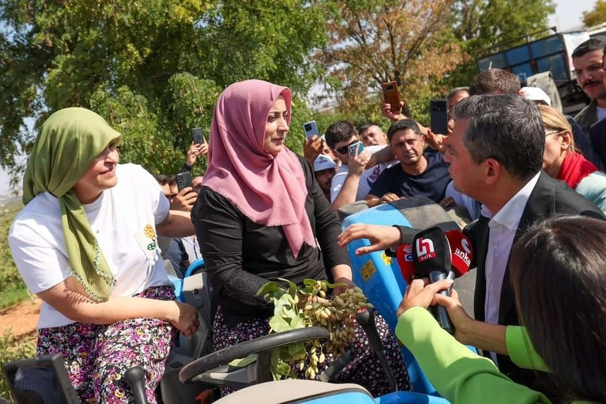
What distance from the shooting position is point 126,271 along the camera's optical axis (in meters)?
2.56

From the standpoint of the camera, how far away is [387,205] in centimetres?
282

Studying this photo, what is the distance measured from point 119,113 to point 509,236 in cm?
584

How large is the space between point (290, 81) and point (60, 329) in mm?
6429

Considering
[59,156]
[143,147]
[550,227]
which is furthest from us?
[143,147]

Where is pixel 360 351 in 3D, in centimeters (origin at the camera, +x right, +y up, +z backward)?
(24, -61, -235)

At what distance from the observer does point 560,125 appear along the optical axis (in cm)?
248

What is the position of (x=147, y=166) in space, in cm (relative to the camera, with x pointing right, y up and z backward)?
(-193, 45, -708)

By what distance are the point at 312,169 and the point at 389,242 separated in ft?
2.60

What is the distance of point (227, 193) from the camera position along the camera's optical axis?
101 inches

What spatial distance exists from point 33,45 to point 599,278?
839cm

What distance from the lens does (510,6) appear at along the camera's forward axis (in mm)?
27419

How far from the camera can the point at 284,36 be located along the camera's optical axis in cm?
784

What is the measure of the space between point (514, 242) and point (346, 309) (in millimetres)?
646

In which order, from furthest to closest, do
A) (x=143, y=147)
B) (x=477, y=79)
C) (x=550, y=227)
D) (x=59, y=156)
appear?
(x=143, y=147)
(x=477, y=79)
(x=59, y=156)
(x=550, y=227)

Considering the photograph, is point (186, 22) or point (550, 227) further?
point (186, 22)

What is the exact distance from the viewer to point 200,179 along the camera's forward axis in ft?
16.8

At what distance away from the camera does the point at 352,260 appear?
279 cm

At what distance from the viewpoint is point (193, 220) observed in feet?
8.54

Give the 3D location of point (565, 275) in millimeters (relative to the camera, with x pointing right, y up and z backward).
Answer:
(564, -158, -1222)

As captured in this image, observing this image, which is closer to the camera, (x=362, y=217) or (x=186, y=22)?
(x=362, y=217)

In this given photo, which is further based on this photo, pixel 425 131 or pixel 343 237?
pixel 425 131

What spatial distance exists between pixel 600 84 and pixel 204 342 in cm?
318
